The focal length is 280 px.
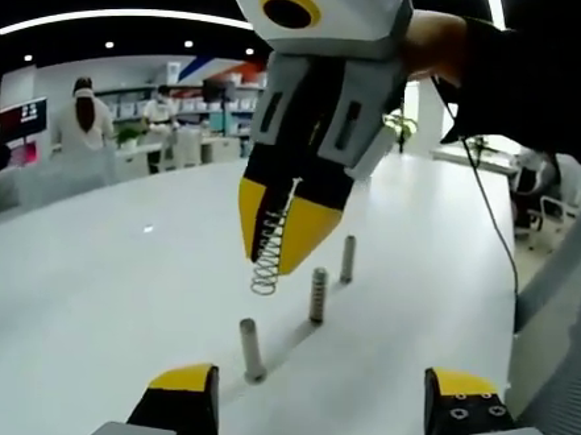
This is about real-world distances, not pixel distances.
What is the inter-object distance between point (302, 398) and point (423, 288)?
212mm

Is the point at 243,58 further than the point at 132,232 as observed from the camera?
Yes

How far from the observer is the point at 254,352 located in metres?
0.179

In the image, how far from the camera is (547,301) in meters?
0.219

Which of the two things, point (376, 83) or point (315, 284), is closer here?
point (376, 83)

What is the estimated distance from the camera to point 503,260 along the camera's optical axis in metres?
0.363

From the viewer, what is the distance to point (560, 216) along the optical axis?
2.449 m

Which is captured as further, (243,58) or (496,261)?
(243,58)

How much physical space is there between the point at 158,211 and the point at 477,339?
636 millimetres

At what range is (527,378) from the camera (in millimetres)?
168

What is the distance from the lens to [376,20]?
0.094m

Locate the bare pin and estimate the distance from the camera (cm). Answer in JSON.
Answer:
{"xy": [253, 348], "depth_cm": 17.7}

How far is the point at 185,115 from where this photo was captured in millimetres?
4086

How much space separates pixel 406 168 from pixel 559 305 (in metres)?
1.132

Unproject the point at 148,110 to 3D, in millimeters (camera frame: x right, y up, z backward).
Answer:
(-2147, 1599, -3548)

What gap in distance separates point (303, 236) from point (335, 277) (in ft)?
0.692

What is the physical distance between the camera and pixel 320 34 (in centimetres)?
11.4

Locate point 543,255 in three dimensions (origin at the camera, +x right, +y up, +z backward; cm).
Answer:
(265.3, -34.7, -202.9)
